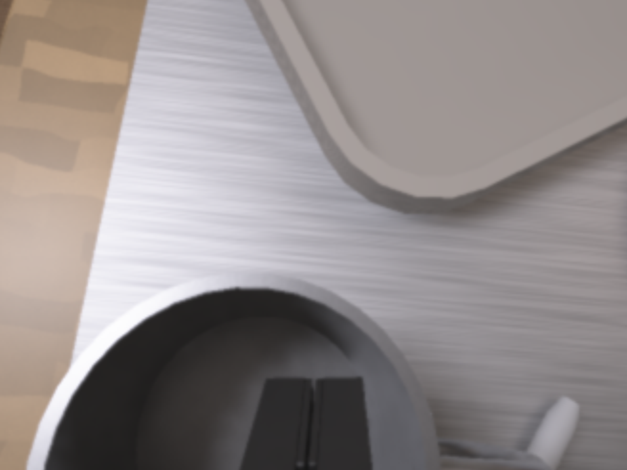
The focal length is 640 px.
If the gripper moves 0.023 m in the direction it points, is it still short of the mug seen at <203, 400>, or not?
yes
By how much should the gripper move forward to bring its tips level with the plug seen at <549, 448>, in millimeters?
49
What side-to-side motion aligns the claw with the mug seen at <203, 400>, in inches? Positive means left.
1.6
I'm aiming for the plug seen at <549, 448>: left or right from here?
right
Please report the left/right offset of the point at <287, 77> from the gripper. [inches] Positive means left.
0.7
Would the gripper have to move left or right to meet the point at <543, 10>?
right
